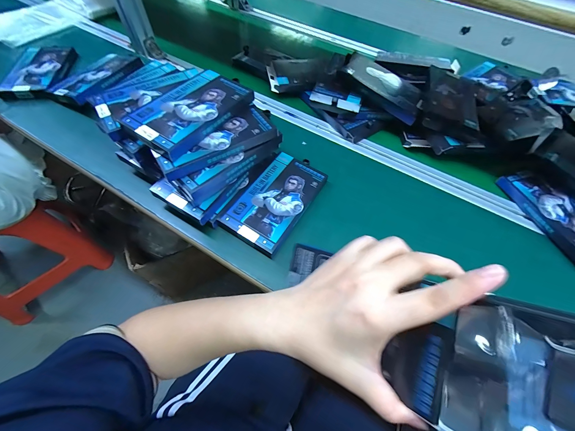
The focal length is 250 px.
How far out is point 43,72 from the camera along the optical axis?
1.680 feet

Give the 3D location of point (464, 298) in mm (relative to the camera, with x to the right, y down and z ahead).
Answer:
(108, 51, 150)

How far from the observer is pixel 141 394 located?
0.22 m

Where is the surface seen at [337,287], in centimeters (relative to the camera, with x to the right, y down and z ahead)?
(3.9, 5.6, 19.1)

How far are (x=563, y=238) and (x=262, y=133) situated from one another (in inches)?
17.97

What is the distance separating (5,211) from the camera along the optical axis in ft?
1.99

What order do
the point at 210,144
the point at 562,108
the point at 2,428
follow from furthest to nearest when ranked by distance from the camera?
1. the point at 562,108
2. the point at 210,144
3. the point at 2,428

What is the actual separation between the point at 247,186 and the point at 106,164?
2.589ft

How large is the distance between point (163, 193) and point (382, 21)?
0.38m

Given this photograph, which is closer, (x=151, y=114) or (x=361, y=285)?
(x=361, y=285)

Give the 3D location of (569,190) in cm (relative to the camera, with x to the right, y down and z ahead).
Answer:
(45.6, -4.0, 39.9)

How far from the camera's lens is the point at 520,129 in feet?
1.44

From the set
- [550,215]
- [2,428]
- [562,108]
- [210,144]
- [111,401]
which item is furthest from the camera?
[562,108]

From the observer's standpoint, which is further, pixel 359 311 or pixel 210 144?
pixel 210 144

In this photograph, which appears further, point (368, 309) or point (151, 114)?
point (151, 114)

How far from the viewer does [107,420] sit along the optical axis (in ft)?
0.61

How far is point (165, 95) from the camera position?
346mm

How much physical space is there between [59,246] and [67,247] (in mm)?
30

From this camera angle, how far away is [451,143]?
0.42m

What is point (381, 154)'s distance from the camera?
0.46 metres

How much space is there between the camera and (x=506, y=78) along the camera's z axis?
536 millimetres

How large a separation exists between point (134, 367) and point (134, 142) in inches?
11.07

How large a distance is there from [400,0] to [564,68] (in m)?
0.20
